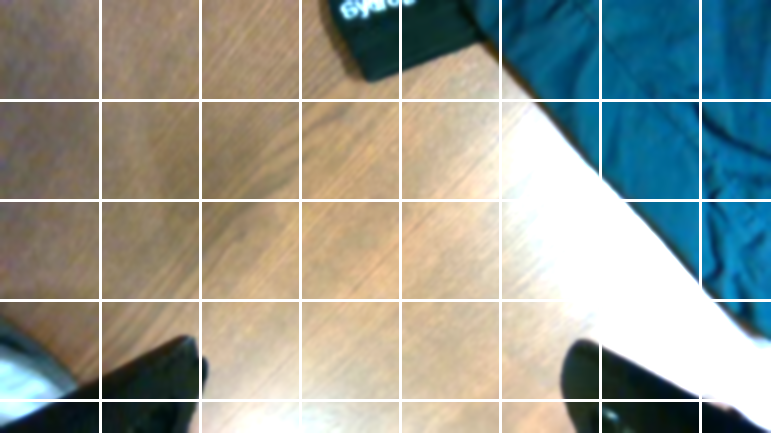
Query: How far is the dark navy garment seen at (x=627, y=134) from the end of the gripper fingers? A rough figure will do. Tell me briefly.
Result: Looks like 0.20 meters.
